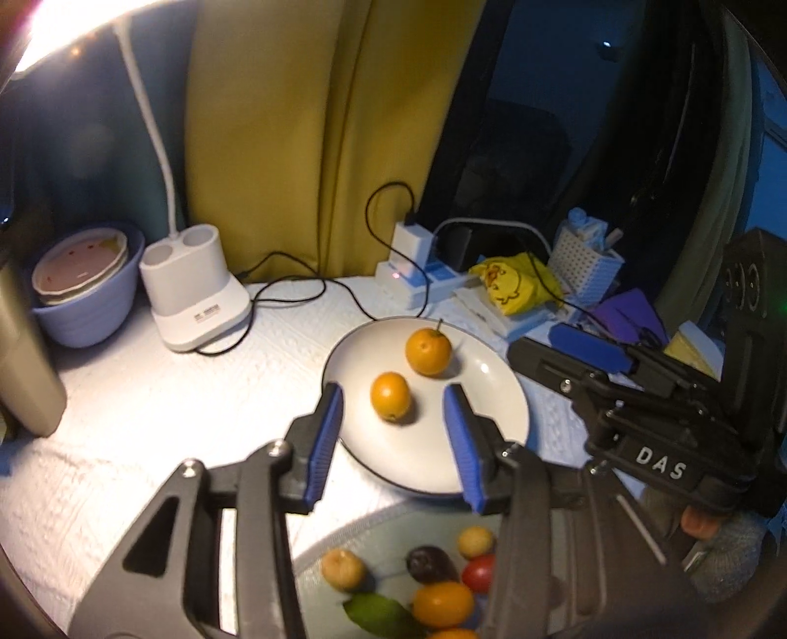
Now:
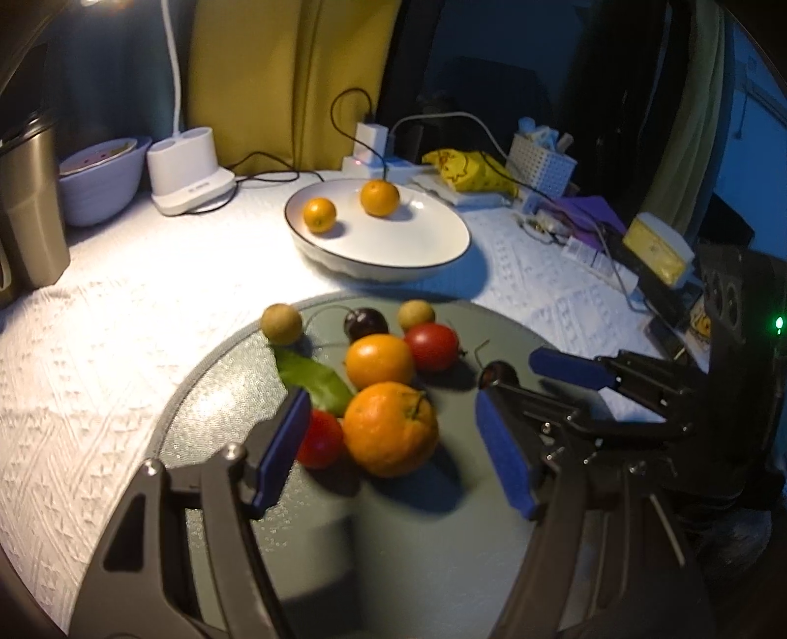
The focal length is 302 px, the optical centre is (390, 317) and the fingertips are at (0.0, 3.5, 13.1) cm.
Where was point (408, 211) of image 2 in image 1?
[458, 362]
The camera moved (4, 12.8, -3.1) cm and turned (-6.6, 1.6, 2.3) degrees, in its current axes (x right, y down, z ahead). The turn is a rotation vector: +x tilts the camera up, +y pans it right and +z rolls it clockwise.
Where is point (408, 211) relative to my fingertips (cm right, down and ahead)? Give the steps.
Match in image 1: (458, 362)
Lens distortion: small
Corrected for the turn = (458, 362) rotated by (6.6, -1.6, -2.3) degrees = (450, 324)
Shift in y = 324 − 211 = 113 px
Pixels from centre = 324 − 317 = 7 px
Depth = (focal length × move down − pixels from centre × move ahead) / shift = (302 × 12.8 − 7 × (-3.1)) / 113 = (3865.6 − (-21.7)) / 113 = 3887.3 / 113 = 34.4 cm
Right of the camera ≈ 2.2 cm
Down from the camera ≈ -12.7 cm
Offset = (right, down, depth) − fingertips = (2.2, -12.7, 34.4) − (0.0, 3.5, 13.1) = (2.2, -16.2, 21.3) cm
Is that point where the fingertips would close? no
